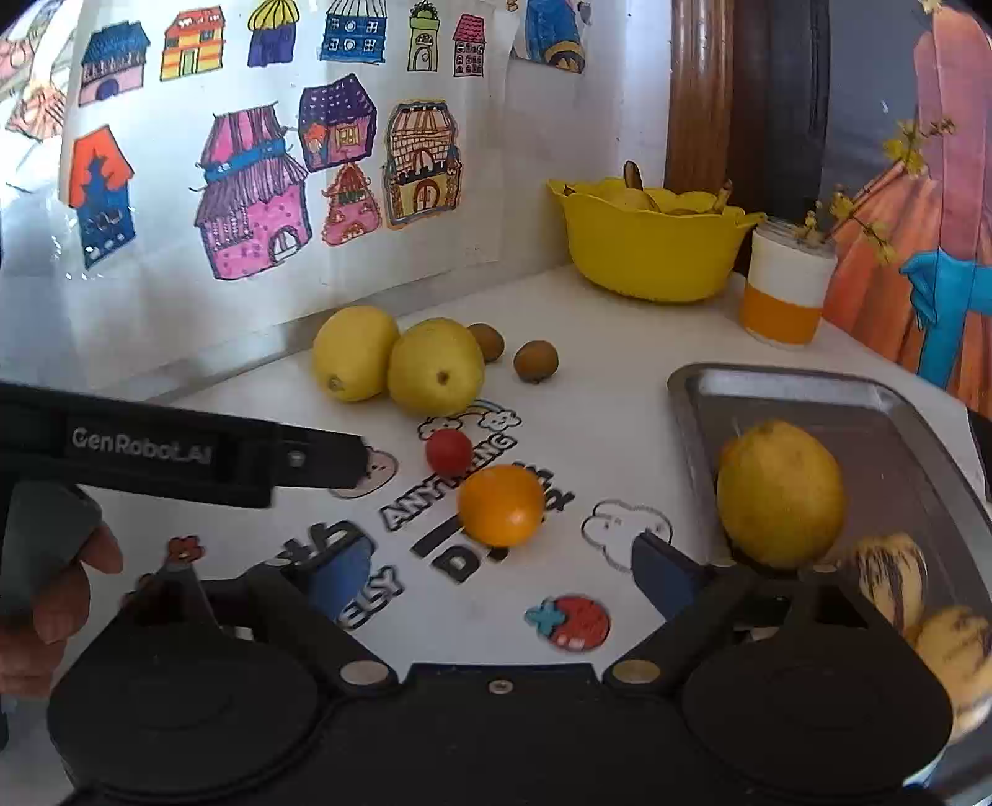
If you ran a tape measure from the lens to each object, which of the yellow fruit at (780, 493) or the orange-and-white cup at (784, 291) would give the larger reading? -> the orange-and-white cup
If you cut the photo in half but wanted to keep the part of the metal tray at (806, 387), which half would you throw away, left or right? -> left
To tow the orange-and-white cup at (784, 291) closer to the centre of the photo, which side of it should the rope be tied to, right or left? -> left
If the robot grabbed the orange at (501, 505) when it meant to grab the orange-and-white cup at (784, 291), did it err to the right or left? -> left
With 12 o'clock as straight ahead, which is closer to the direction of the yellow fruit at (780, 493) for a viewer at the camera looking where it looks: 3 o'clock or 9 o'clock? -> 3 o'clock
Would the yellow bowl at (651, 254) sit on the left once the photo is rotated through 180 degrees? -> yes
